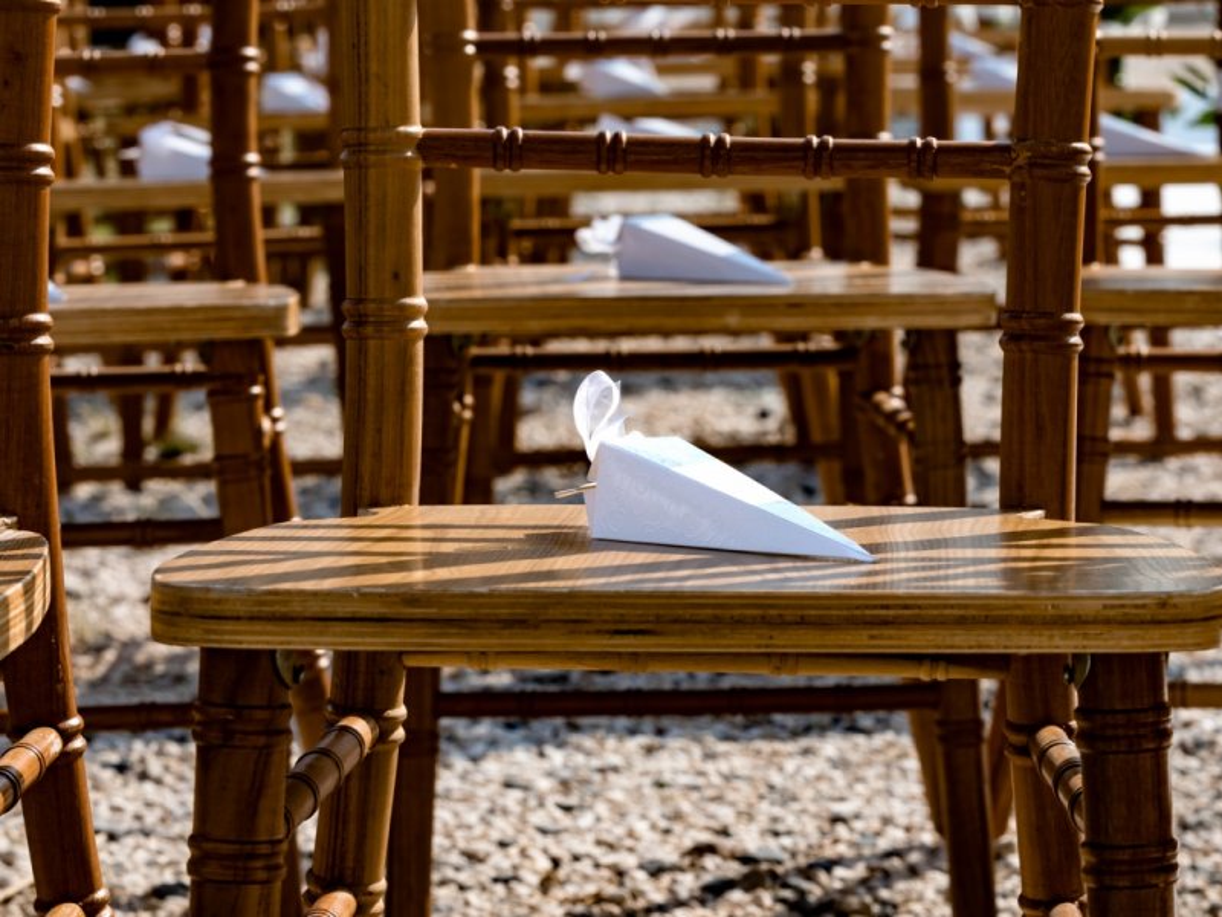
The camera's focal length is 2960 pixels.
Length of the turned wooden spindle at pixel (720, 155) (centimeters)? That's around 31.2 centimeters.
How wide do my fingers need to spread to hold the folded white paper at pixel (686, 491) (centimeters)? Something like 4.2 centimeters.
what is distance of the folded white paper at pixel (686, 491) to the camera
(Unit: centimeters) Its depth is about 124.2 centimeters.
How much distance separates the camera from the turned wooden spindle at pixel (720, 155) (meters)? Around 1.399 meters.
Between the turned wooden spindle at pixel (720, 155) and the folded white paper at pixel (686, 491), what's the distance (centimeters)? 22.3 centimeters
